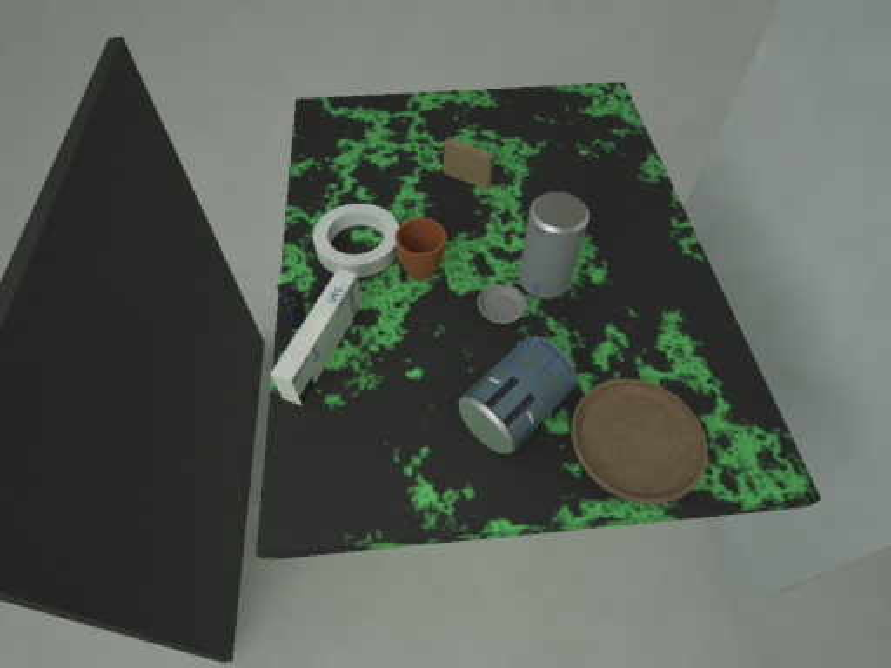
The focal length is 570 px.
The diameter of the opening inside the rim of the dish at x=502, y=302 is 55 millimeters.
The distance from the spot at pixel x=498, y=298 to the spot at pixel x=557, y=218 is 133 millimeters.
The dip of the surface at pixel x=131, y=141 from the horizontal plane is 90 degrees.
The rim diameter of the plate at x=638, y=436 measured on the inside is 130 millimeters.
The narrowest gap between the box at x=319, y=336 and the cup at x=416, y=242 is 60 millimeters.
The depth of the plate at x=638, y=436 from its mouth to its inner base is 12 millimeters.
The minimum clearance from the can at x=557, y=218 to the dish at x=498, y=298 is 11 millimeters.
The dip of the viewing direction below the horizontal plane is 56 degrees.
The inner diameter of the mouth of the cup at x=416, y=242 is 56 millimeters.
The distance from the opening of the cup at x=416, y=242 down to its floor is 55 millimeters.
